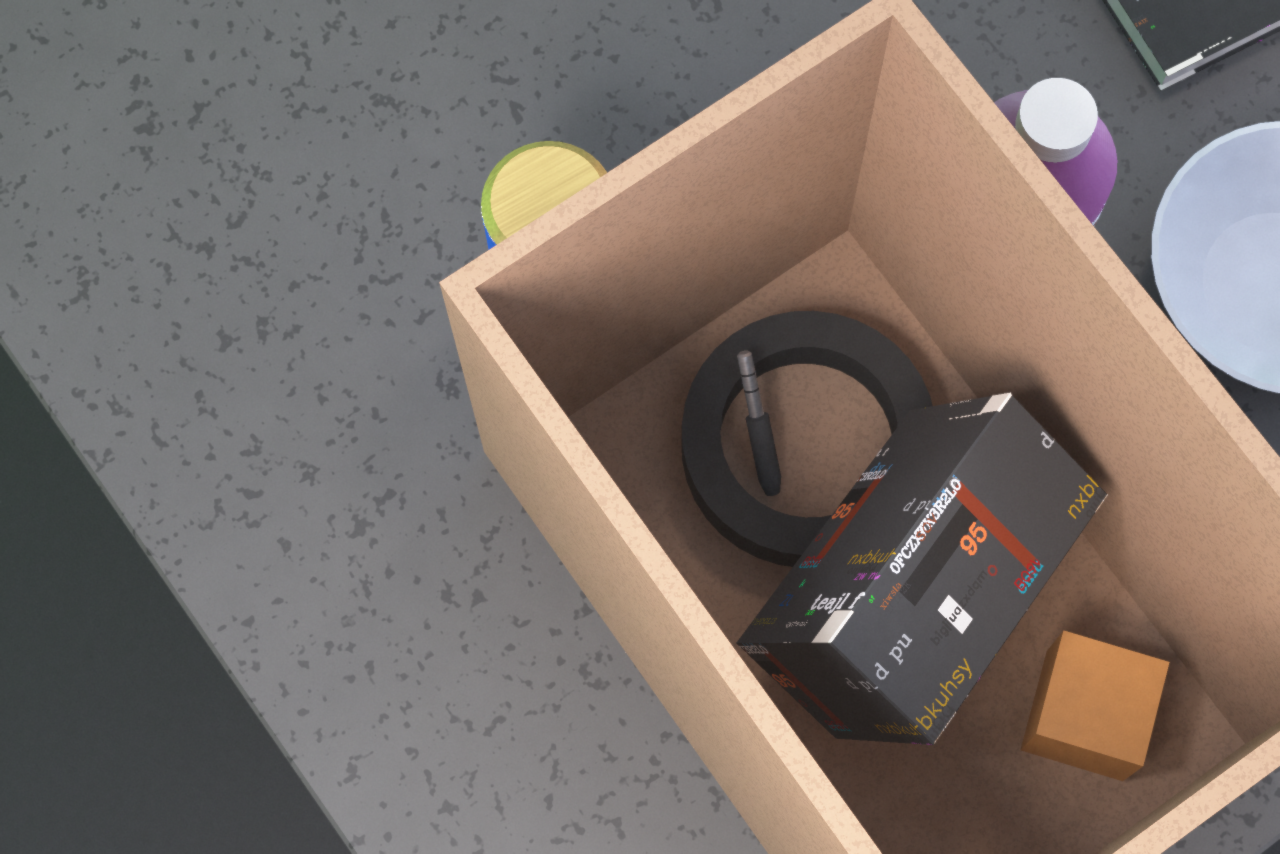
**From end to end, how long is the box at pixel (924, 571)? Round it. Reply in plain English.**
I'd put the box at pixel (924, 571) at 0.15 m.

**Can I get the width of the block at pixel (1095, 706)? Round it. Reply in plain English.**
The block at pixel (1095, 706): about 0.05 m.

